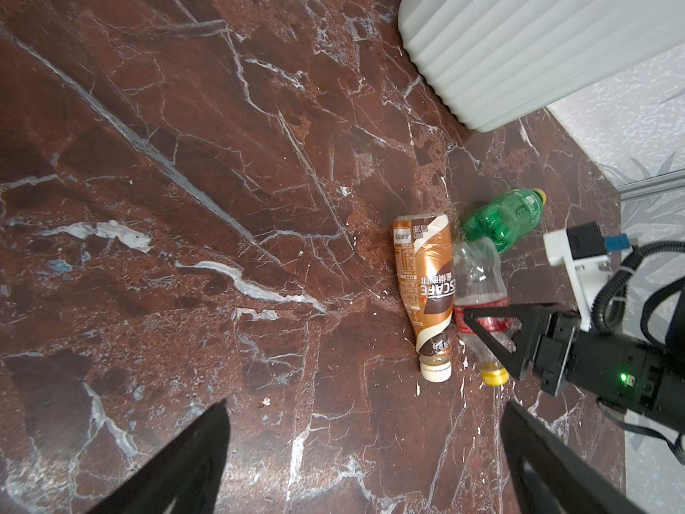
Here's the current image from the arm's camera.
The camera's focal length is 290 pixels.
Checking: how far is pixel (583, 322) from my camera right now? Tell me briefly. 0.244 m, roughly.
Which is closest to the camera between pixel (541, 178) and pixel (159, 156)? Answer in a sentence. Pixel (159, 156) is the nearer one.
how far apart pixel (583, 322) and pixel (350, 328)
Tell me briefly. 0.214 m
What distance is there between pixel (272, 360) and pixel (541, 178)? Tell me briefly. Looks like 0.539 m.
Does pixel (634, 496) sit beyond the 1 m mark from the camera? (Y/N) N
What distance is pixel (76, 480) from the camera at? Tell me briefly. Maybe 0.189 m.
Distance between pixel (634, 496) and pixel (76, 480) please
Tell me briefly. Best guess: 0.900 m.
